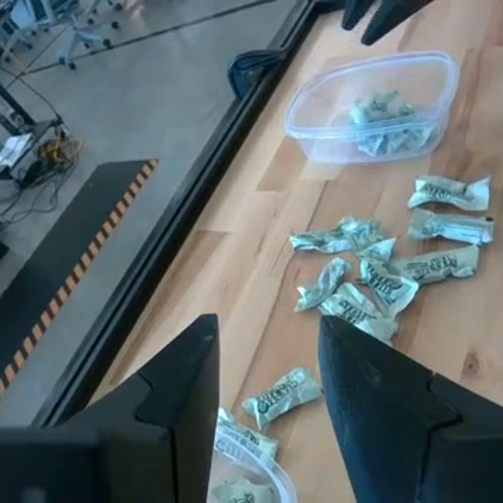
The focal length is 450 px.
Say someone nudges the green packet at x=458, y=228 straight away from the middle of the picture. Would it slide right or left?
Right
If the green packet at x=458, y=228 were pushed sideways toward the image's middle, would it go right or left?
Left
